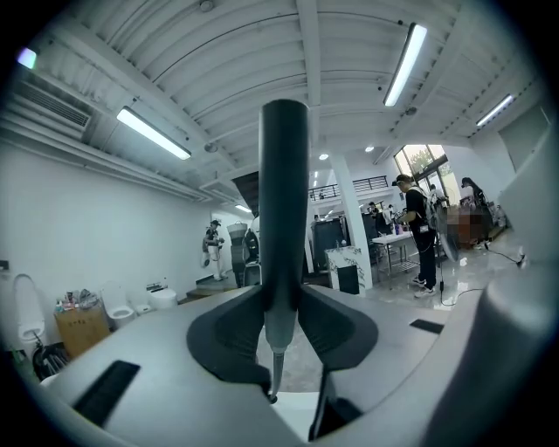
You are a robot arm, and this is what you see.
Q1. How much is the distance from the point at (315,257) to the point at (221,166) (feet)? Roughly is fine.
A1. The distance of the point at (315,257) from the point at (221,166) is about 12 feet.

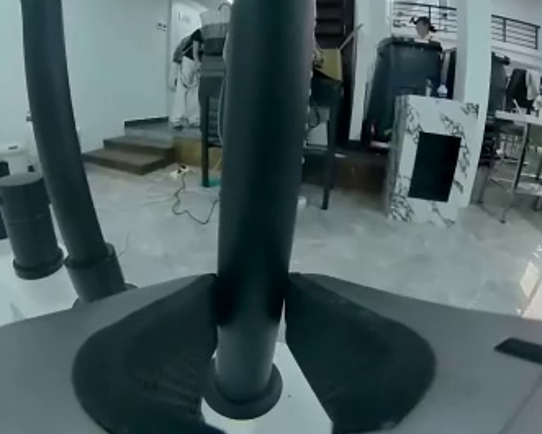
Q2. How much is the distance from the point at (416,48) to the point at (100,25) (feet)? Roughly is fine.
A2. The distance of the point at (416,48) from the point at (100,25) is about 13 feet.

